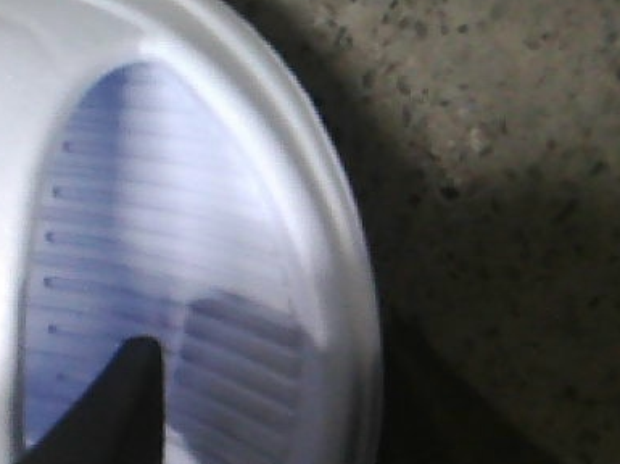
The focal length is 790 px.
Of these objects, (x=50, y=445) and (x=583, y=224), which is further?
(x=583, y=224)

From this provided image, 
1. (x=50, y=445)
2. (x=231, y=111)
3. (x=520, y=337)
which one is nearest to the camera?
(x=50, y=445)

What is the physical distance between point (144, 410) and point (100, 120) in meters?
0.05

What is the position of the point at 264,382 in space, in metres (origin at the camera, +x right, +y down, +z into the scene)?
(-0.006, 0.021, 0.113)

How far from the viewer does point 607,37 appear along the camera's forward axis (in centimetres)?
11.7

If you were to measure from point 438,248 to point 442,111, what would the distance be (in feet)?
0.07

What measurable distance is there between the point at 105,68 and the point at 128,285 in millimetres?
34

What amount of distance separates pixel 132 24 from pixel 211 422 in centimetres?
6.0

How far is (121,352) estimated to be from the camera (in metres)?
0.11

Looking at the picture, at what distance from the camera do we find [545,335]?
12.7cm

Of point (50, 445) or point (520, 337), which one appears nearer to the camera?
point (50, 445)

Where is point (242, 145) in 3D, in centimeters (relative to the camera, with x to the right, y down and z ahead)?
(-0.9, -1.2, 10.7)

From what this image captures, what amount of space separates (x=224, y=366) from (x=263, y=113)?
3.8 cm

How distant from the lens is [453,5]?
4.86 inches

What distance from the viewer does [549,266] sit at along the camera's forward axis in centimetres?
12.5

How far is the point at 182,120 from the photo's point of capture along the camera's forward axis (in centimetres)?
11.4

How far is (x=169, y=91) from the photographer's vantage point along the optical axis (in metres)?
0.11

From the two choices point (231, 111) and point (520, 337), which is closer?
point (231, 111)

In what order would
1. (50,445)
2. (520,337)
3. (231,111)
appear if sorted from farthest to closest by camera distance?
(520,337) > (231,111) > (50,445)

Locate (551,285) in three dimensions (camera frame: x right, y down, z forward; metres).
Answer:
(0.037, 0.008, 0.125)

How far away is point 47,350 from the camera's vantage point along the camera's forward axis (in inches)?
4.72

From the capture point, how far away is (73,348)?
0.12m
